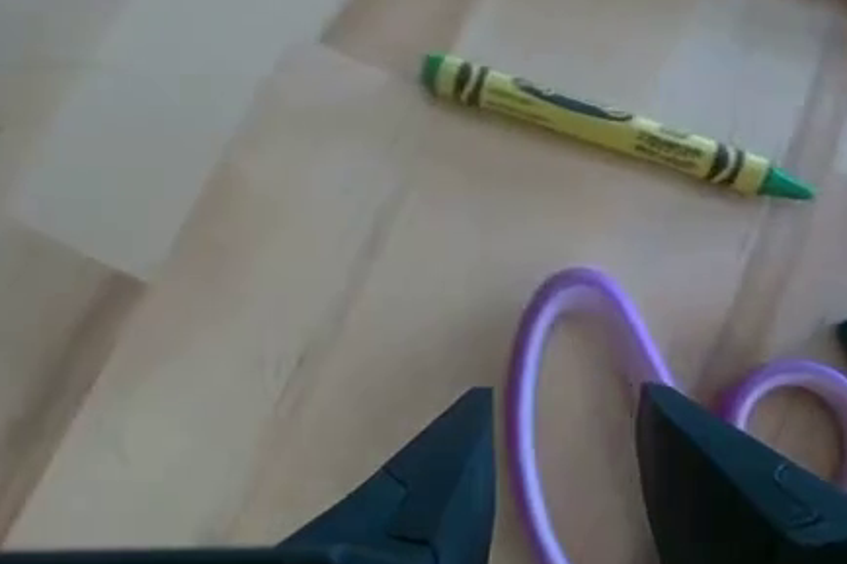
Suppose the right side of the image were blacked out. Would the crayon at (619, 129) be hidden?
Yes.
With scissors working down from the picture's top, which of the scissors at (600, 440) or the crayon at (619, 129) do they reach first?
The crayon.
